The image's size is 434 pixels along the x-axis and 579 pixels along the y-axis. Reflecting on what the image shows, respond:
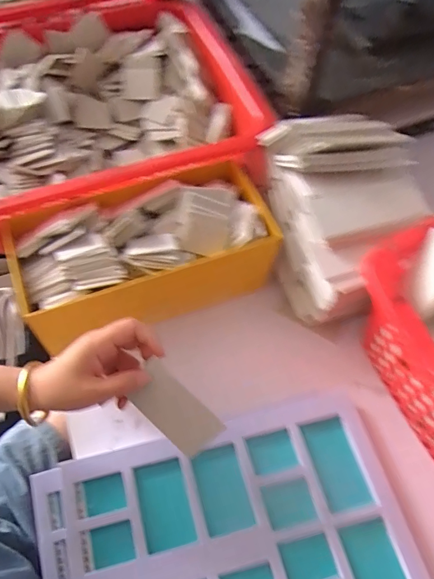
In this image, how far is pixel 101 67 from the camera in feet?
2.241

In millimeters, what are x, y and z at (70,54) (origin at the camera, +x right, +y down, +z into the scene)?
(-228, -358, 659)

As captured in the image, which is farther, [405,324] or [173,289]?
[173,289]

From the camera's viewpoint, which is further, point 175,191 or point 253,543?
point 175,191

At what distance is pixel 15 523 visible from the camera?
1.460ft

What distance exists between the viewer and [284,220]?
547 millimetres

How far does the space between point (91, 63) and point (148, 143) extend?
0.160 meters

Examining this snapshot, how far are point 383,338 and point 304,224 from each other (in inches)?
6.47

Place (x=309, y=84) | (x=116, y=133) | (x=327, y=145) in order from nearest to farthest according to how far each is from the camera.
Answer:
(x=327, y=145), (x=309, y=84), (x=116, y=133)

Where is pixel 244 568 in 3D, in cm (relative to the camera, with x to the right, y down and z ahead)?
(2.7, 28.3, 39.9)

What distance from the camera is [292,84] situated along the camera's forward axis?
24.98 inches

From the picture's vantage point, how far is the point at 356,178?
518 mm

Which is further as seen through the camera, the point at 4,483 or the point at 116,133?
the point at 116,133

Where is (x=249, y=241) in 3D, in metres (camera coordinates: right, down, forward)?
(0.036, -0.054, 0.502)

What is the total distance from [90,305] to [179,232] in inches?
5.67

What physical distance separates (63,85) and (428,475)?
0.746 metres

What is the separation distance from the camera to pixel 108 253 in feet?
1.575

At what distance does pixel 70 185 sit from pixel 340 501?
1.550 feet

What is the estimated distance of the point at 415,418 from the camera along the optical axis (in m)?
0.482

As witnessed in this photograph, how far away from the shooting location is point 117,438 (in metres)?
0.485

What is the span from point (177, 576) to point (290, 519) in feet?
0.427

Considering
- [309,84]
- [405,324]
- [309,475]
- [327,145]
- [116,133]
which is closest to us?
[405,324]

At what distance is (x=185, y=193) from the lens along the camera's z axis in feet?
1.712
